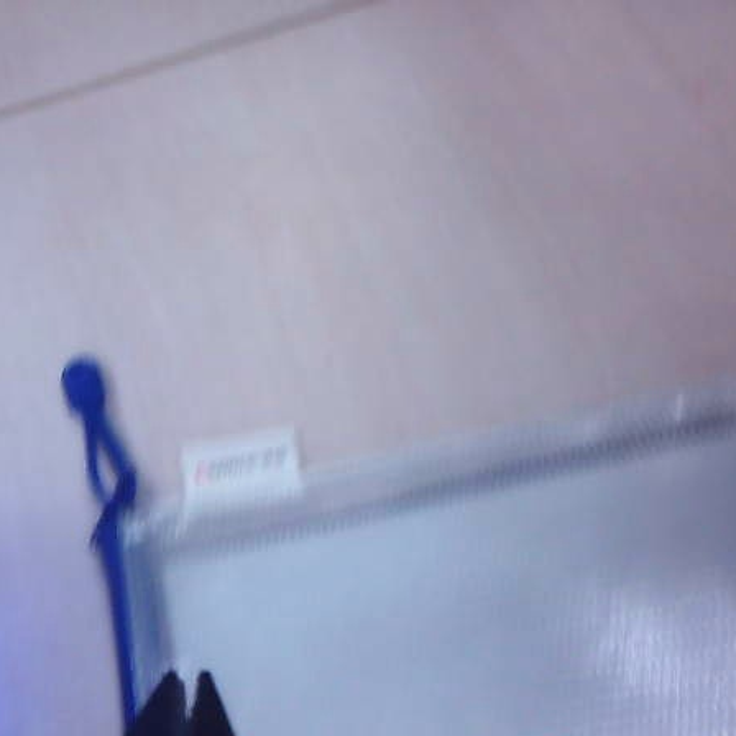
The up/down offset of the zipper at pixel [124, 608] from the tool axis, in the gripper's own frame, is 11.8 cm down.
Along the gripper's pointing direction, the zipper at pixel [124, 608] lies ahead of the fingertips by 11.9 cm.
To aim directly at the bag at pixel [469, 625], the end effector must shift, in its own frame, down.
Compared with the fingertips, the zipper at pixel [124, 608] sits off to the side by 4.2 cm left.
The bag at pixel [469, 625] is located 16.8 cm from the end effector's fingertips.
